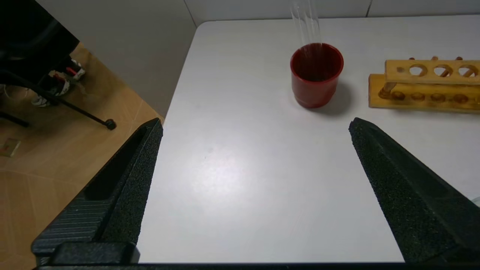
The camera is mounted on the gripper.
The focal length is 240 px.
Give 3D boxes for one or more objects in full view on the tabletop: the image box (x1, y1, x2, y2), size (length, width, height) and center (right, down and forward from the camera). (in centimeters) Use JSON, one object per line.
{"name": "red cup", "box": [290, 43, 344, 108], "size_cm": [8.3, 8.2, 9.2], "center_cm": [13.4, -9.8, 42.7]}

